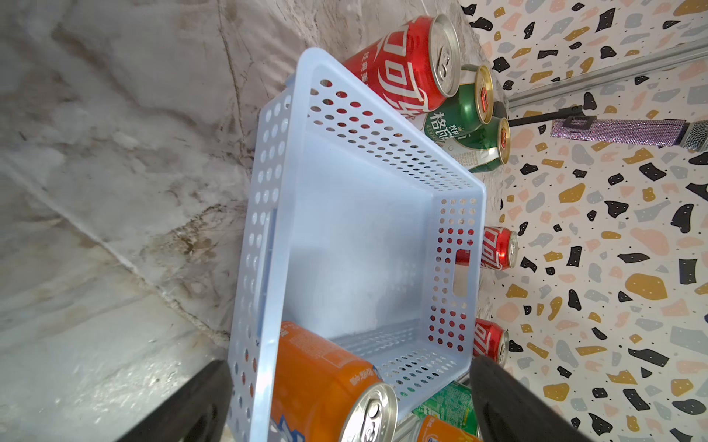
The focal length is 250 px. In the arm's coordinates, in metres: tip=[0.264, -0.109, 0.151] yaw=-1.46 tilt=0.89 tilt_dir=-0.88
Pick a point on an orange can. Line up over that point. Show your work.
Orange can: at (333, 398)
Where the gripper would land: (273, 327)
Error right in the image ≈ 0.025 m
Error up in the image ≈ -0.039 m
Image right, in the arm's axes = (cos(yaw), sin(yaw)) = (cos(-1.46), sin(-1.46)) = (0.111, -0.994)
Image up, in the arm's axes = (-sin(yaw), cos(yaw)) = (0.994, 0.111)
Move = error right * image right + error up * image up = 0.025 * (0.111, -0.994) + (-0.039) * (0.994, 0.111) = (-0.036, -0.029) m
New position = tip + move = (0.264, -0.109) + (-0.036, -0.029) = (0.228, -0.138) m
Length of the move = sqrt((-0.036)^2 + (-0.029)^2) = 0.046 m
Already lined up (within 0.02 m)? 0.046 >= 0.02, so no
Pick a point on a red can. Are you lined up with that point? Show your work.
Red can: at (409, 66)
Where the gripper would land: (273, 327)
Error right in the image ≈ 0.097 m
Error up in the image ≈ 0.161 m
Image right, in the arm's axes = (cos(yaw), sin(yaw)) = (cos(-1.46), sin(-1.46)) = (0.111, -0.994)
Image up, in the arm's axes = (-sin(yaw), cos(yaw)) = (0.994, 0.111)
Move = error right * image right + error up * image up = 0.097 * (0.111, -0.994) + 0.161 * (0.994, 0.111) = (0.171, -0.079) m
New position = tip + move = (0.264, -0.109) + (0.171, -0.079) = (0.435, -0.188) m
Length of the move = sqrt(0.171^2 + (-0.079)^2) = 0.188 m
Lined up (within 0.02 m)? 0.188 >= 0.02, so no
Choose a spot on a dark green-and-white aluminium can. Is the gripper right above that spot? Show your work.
Dark green-and-white aluminium can: at (480, 151)
Where the gripper would land: (273, 327)
Error right in the image ≈ 0.266 m
Error up in the image ≈ 0.134 m
Image right, in the arm's axes = (cos(yaw), sin(yaw)) = (cos(-1.46), sin(-1.46)) = (0.111, -0.994)
Image up, in the arm's axes = (-sin(yaw), cos(yaw)) = (0.994, 0.111)
Move = error right * image right + error up * image up = 0.266 * (0.111, -0.994) + 0.134 * (0.994, 0.111) = (0.163, -0.250) m
New position = tip + move = (0.264, -0.109) + (0.163, -0.250) = (0.427, -0.359) m
Length of the move = sqrt(0.163^2 + (-0.250)^2) = 0.298 m
Lined up (within 0.02 m)? 0.298 >= 0.02, so no
